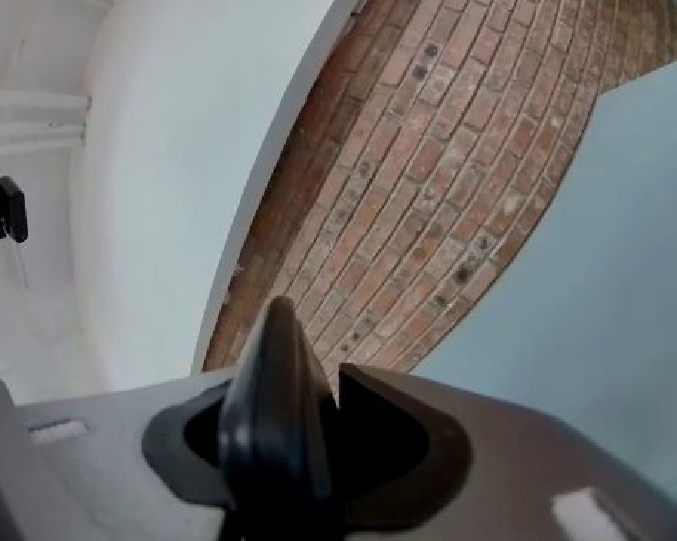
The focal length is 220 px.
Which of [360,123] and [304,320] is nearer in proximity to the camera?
[360,123]

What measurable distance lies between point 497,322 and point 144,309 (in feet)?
4.277

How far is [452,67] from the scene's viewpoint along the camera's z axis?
400 mm

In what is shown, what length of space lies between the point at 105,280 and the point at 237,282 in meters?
1.002

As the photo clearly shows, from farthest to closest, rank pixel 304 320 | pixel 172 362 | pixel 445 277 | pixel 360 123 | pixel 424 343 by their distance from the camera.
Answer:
1. pixel 172 362
2. pixel 304 320
3. pixel 424 343
4. pixel 445 277
5. pixel 360 123

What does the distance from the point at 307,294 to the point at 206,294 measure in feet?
1.079

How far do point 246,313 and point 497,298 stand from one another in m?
0.793

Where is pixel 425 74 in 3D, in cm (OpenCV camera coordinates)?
(22.9, -46.3, 42.3)

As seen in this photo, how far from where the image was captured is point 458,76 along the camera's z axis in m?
0.404

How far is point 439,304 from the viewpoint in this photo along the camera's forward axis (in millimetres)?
589

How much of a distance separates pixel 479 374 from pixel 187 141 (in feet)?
3.042

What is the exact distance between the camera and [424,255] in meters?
0.562

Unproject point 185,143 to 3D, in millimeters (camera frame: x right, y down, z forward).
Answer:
(-432, -370, 496)

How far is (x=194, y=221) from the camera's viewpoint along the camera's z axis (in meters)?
0.568

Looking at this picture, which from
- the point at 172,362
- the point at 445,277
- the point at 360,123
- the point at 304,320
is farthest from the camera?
the point at 172,362

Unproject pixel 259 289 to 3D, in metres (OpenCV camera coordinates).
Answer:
(-0.271, 0.069, 0.744)

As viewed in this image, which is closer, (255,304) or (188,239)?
(188,239)

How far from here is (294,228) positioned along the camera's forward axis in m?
0.639

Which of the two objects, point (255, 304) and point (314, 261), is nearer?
point (314, 261)

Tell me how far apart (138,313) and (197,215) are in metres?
0.757

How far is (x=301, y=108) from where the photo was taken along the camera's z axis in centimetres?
52.1

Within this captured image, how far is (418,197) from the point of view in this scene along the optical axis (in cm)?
52.5

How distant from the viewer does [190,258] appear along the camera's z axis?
2.024 ft
